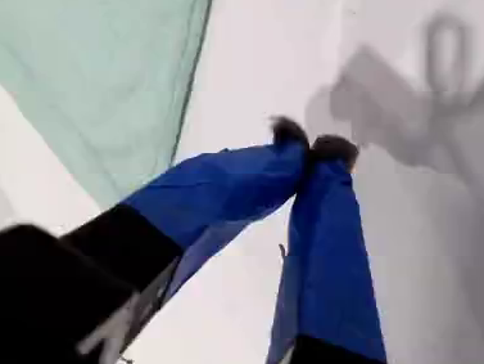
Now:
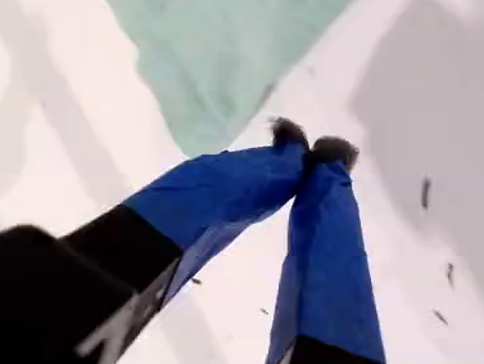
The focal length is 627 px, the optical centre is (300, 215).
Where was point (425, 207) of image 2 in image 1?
hidden
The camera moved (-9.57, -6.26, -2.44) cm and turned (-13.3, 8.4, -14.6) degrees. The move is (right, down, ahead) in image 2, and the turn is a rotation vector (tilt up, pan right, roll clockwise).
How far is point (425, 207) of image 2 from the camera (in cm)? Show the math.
Same point in image 1: hidden, so can't triangulate
Depth ≈ 22.9 cm
